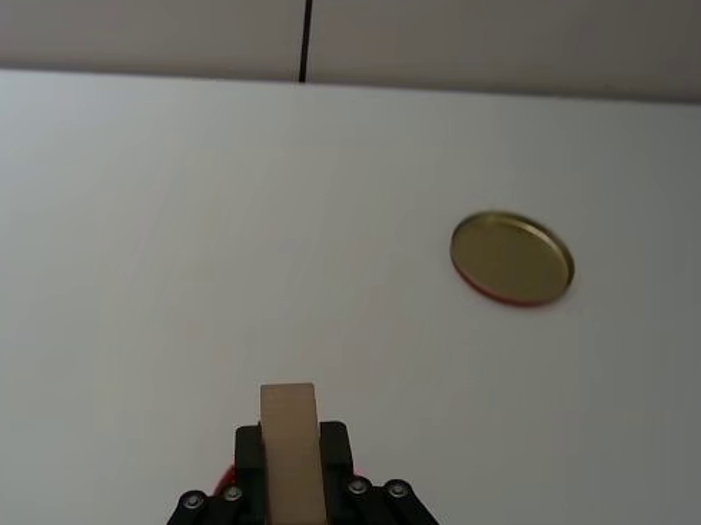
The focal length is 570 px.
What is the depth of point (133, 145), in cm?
32.9
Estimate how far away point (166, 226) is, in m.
0.296
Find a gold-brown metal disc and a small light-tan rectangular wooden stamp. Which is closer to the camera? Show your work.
Gold-brown metal disc: pixel (510, 256), depth ≈ 28.9 cm
Small light-tan rectangular wooden stamp: pixel (289, 438), depth ≈ 16.3 cm
Depths: 16.3 < 28.9
Answer: small light-tan rectangular wooden stamp
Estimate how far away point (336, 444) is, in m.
0.160
